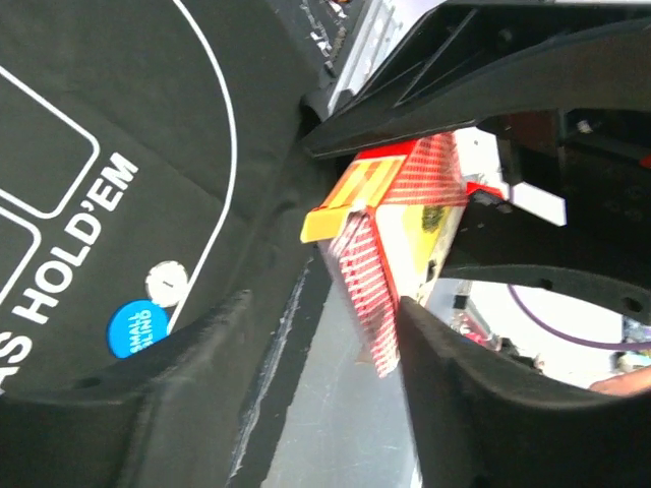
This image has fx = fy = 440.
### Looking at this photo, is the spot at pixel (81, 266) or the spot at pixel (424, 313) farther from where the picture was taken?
The spot at pixel (81, 266), it's more distant.

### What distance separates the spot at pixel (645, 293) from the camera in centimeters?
Its depth is about 15.4 centimetres.

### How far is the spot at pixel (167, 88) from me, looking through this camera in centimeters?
The spot at pixel (167, 88) sits about 37.9 centimetres away.

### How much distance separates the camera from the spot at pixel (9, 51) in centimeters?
Somewhere near 28.7 centimetres.

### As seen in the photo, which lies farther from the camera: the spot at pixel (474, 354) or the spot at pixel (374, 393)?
The spot at pixel (374, 393) is further.

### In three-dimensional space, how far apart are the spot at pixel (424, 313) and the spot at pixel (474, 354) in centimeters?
About 2.9 centimetres.

